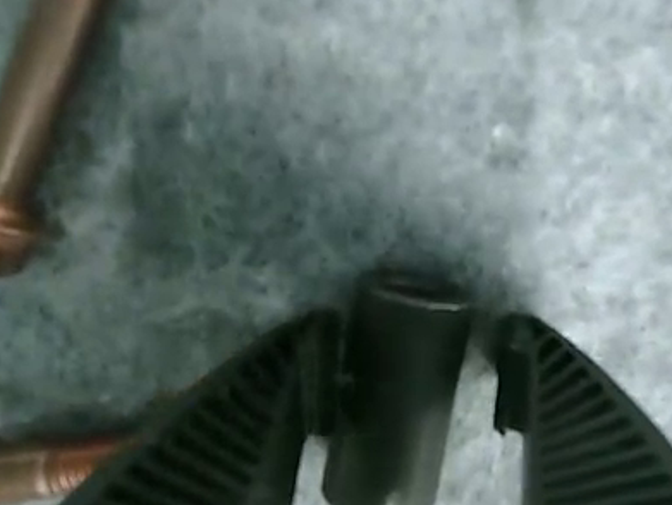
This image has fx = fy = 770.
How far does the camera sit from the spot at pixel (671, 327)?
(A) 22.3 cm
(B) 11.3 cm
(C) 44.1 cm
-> B
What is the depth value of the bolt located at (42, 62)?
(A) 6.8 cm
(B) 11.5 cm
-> B
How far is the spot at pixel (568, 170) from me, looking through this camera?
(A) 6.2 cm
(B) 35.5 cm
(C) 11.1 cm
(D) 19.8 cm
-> C
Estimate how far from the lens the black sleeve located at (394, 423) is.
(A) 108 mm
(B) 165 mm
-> A
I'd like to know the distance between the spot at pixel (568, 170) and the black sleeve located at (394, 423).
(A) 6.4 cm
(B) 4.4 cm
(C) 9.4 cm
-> B
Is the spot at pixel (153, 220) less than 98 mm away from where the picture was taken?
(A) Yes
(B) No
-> B
